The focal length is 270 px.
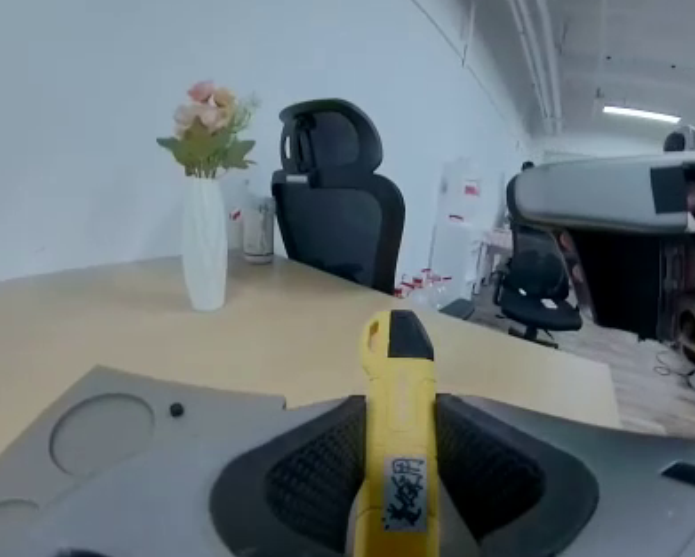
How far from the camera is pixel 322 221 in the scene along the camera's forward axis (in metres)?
0.679

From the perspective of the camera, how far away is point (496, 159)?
2.614 meters

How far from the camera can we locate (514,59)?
7.726 ft

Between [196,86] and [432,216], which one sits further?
[432,216]

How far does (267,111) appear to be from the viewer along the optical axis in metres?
0.823

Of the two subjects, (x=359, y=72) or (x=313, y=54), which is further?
(x=359, y=72)

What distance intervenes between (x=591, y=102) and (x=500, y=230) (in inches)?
130.22

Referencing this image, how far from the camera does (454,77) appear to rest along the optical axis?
5.150 ft

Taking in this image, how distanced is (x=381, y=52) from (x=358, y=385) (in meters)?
1.453

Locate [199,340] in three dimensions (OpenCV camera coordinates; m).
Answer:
(-0.204, 0.086, 0.356)

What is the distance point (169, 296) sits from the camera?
0.491 meters

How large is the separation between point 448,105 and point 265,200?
1674 millimetres

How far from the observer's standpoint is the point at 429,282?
1.675m

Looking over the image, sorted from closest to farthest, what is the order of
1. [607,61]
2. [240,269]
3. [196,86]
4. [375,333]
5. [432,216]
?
1. [375,333]
2. [196,86]
3. [240,269]
4. [432,216]
5. [607,61]

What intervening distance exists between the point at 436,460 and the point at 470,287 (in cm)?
203.7

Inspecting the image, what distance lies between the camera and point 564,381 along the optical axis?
0.261 metres

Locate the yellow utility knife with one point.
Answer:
(400, 525)

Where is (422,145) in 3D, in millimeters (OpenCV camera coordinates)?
(446, -838, 1509)
